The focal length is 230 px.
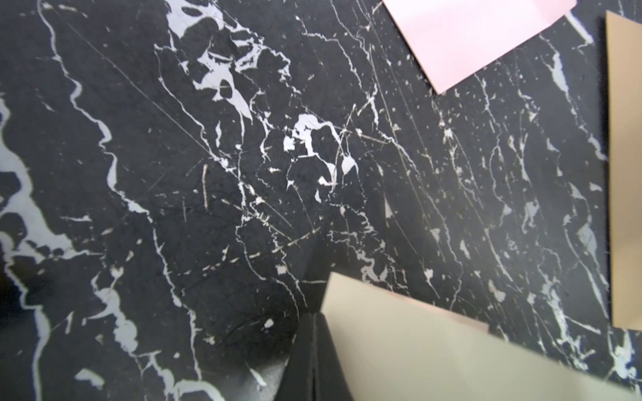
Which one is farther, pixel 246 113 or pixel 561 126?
pixel 561 126

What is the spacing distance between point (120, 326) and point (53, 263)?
38mm

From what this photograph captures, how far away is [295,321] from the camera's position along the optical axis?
0.374 ft

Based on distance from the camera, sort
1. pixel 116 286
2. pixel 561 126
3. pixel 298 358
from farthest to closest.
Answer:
pixel 561 126, pixel 116 286, pixel 298 358

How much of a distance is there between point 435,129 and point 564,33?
5.31 inches

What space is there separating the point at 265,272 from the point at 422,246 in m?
0.09

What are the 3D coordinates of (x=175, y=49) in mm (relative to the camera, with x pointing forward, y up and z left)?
(113, 71, 73)

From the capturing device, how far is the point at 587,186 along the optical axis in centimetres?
16.2

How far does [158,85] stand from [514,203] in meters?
0.21

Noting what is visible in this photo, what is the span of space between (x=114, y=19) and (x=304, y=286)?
0.15 meters

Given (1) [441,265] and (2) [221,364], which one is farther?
(1) [441,265]

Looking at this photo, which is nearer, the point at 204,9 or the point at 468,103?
the point at 204,9

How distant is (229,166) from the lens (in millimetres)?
113

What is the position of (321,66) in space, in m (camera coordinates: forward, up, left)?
(0.128, 0.071, 0.000)

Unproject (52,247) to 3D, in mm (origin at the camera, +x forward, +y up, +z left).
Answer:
(95, -19, 115)

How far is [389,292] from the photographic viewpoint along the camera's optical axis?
0.13 meters

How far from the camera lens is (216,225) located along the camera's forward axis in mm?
110

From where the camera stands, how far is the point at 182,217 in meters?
0.11

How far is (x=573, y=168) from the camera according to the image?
0.16 meters

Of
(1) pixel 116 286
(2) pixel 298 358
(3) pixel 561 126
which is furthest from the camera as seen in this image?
(3) pixel 561 126

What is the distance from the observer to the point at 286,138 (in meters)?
0.12

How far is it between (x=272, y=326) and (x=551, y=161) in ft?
0.66

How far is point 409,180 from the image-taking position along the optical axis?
0.440 feet
